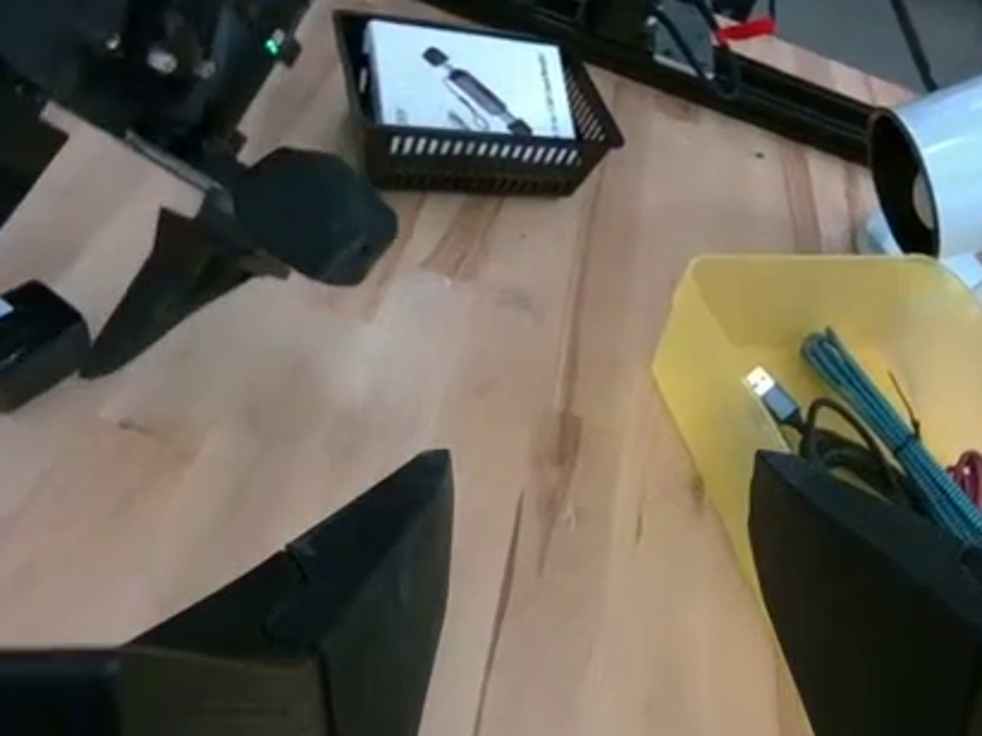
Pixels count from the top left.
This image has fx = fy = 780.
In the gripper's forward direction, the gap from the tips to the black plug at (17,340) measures seventeen centimetres.
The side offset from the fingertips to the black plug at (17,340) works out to twenty centimetres left.
